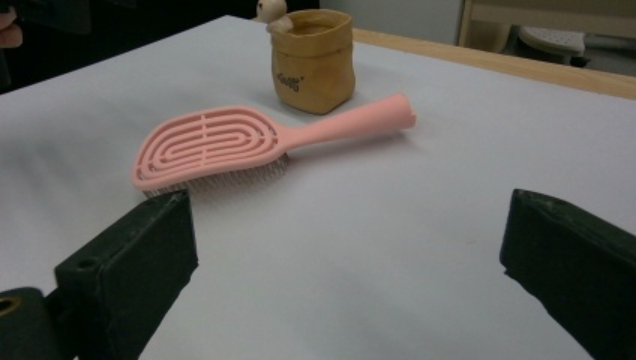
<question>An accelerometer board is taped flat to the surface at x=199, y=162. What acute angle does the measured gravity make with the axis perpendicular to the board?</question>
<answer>5 degrees</answer>
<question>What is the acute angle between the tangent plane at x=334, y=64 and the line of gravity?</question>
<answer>1 degree</answer>
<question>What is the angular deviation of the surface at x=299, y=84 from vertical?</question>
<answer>4 degrees</answer>
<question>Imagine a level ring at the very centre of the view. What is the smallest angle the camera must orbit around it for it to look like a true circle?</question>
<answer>48 degrees</answer>
